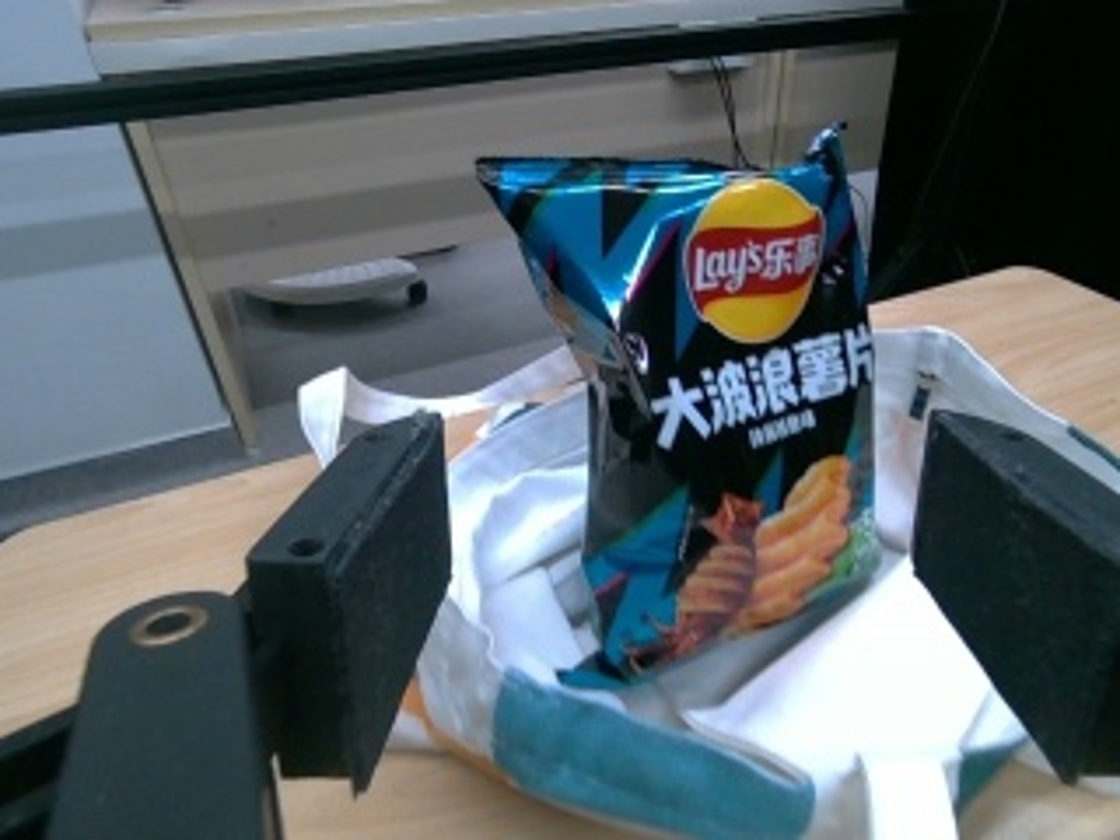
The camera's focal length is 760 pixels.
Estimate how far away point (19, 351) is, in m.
1.164
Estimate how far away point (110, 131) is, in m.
1.069
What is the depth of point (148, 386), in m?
1.283
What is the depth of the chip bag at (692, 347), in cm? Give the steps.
Real span ≈ 17.7 cm
Opposite edges: (661, 161), (740, 634)
Span in the image = √((740 - 661)² + (634 - 161)²) = 480 px
Distance = focal length · real span / span in the image = 760 · 17.7 / 480 = 28.0 cm
